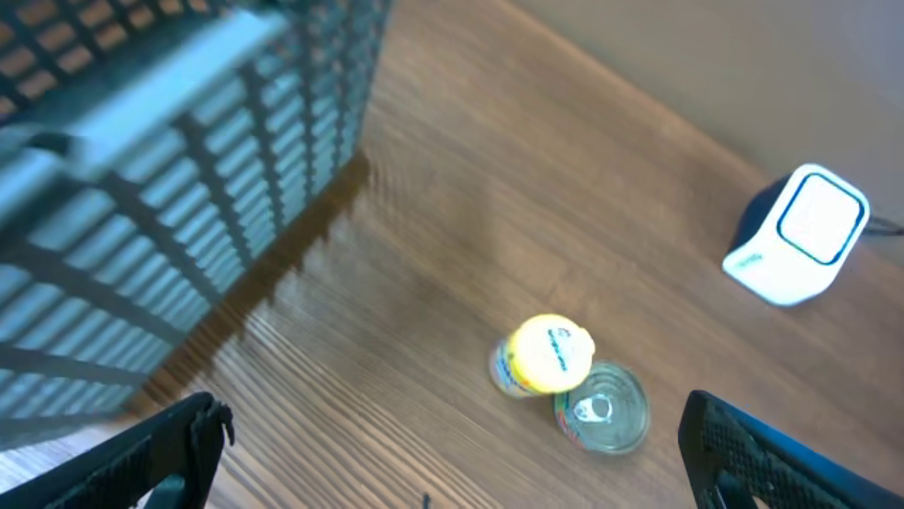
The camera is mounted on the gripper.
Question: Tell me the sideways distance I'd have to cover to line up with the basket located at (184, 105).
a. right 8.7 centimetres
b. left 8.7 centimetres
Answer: b. left 8.7 centimetres

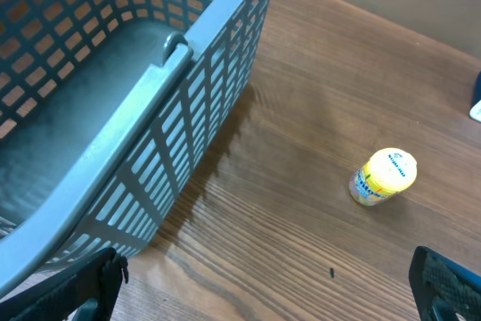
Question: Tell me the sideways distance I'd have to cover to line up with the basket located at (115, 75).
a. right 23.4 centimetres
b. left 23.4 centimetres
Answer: b. left 23.4 centimetres

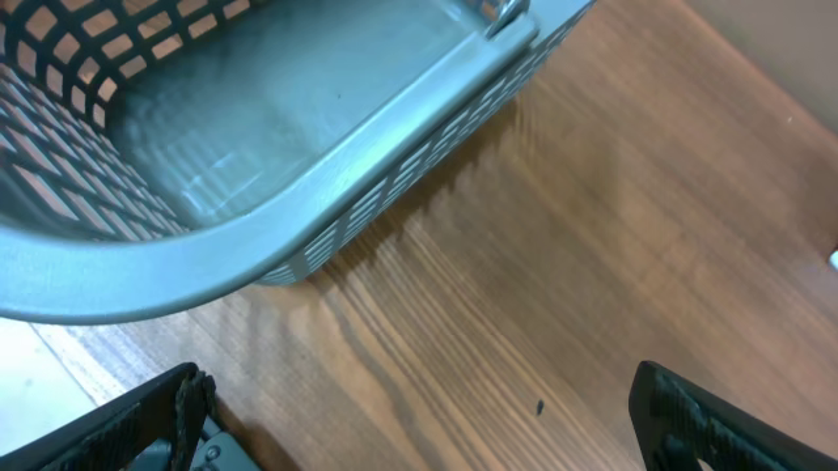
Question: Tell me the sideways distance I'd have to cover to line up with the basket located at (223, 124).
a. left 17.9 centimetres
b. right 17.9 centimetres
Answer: a. left 17.9 centimetres

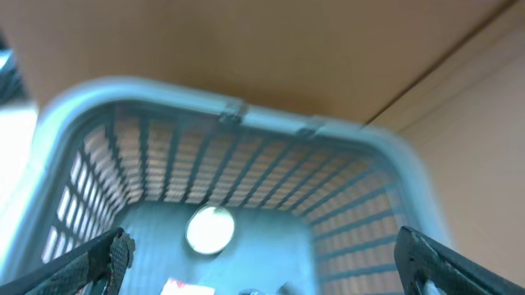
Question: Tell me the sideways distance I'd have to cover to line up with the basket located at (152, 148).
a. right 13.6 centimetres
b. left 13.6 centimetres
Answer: b. left 13.6 centimetres

